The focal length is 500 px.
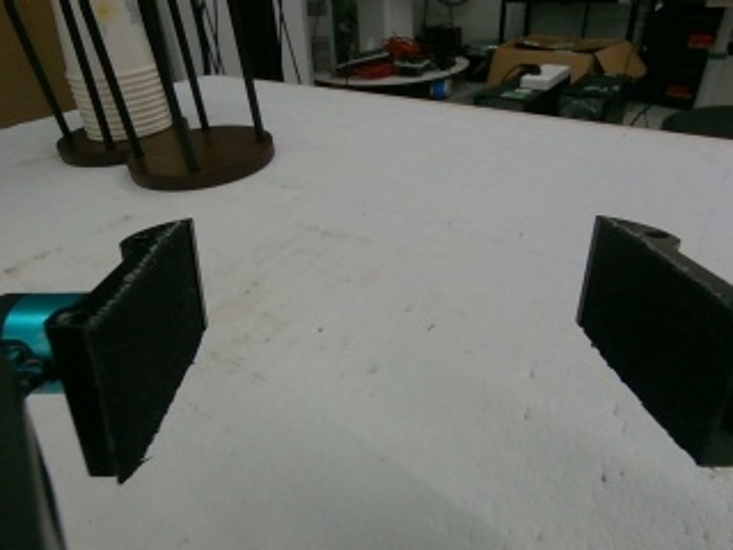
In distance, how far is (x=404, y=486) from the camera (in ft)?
0.47

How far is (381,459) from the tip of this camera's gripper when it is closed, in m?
0.06

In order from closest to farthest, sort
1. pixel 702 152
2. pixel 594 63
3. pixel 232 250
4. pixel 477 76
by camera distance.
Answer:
pixel 232 250 < pixel 702 152 < pixel 594 63 < pixel 477 76

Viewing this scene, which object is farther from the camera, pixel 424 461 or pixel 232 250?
pixel 232 250

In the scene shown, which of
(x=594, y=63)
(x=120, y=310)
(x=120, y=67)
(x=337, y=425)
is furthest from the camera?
(x=594, y=63)

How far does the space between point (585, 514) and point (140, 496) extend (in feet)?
0.41

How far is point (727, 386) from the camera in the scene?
7.2 cm

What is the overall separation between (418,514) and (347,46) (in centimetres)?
316.9

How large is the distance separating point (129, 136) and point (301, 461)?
0.963ft

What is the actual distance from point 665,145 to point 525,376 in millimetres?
255

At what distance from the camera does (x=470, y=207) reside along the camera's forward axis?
284 millimetres

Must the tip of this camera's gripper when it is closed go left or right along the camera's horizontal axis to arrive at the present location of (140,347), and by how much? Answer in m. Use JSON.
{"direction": "left", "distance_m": 0.041}

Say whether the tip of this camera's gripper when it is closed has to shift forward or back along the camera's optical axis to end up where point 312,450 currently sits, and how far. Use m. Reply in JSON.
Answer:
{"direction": "forward", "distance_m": 0.041}

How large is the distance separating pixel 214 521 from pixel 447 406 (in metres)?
0.08

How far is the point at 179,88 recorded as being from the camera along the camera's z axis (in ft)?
1.97

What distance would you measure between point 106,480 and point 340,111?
38.4 centimetres

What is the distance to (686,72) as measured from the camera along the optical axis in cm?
221.2

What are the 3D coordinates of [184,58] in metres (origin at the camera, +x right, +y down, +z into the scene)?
(-0.138, -0.164, 0.372)

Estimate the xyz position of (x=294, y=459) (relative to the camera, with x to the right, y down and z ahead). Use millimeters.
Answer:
(-22, 56, 152)

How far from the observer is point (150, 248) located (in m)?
0.08

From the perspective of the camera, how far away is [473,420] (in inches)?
6.33

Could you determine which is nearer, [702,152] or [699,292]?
[699,292]

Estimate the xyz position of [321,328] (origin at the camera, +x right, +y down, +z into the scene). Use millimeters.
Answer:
(-18, 22, 202)

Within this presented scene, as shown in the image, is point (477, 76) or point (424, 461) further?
point (477, 76)

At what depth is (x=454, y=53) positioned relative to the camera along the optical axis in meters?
3.03

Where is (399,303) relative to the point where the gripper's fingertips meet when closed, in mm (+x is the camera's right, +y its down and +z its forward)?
(8, 6, 101)

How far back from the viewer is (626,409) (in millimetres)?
161
